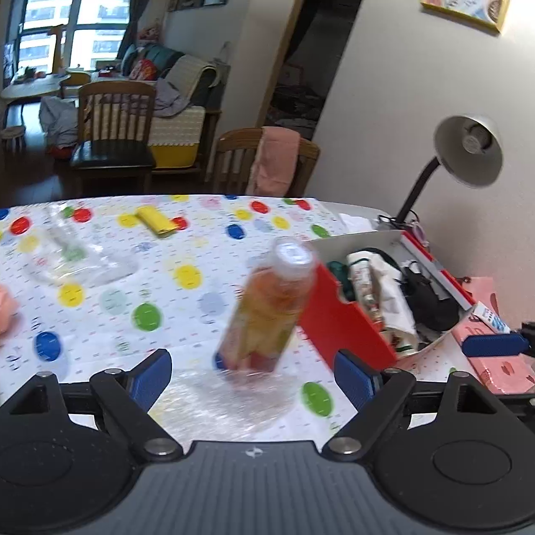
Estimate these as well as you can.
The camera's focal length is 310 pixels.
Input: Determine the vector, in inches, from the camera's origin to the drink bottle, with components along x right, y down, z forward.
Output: 0.6, 1.1, 11.0
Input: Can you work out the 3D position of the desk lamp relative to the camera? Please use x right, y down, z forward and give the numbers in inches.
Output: 15.2, -9.0, 17.2
